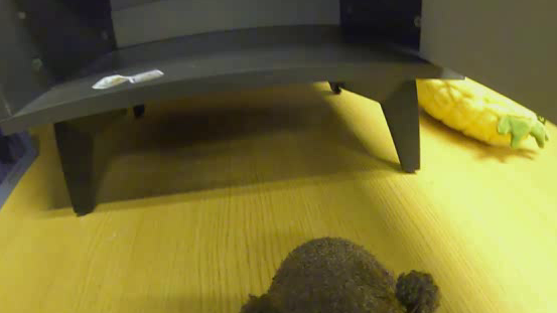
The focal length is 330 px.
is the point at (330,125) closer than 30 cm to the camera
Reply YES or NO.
NO
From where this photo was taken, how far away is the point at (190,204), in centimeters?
29.6 cm
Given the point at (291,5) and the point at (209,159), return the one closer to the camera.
the point at (209,159)
